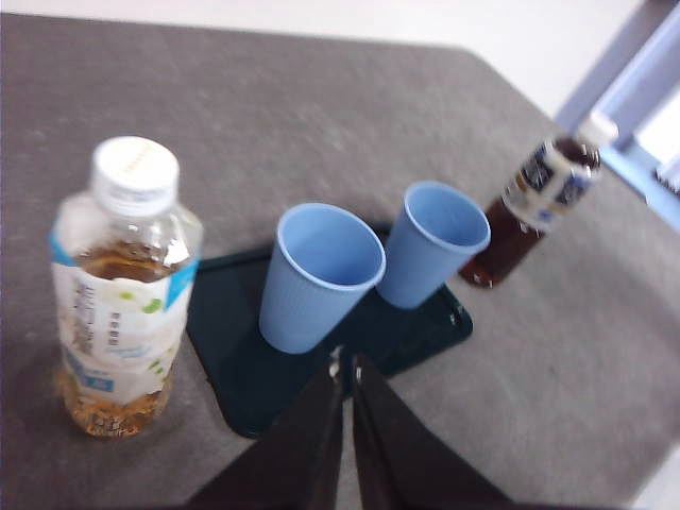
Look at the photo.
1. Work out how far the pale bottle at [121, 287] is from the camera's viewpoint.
20.6 centimetres
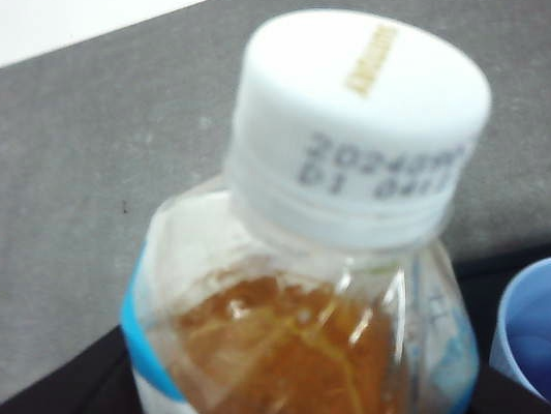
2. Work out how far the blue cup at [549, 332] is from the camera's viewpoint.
31.2 centimetres
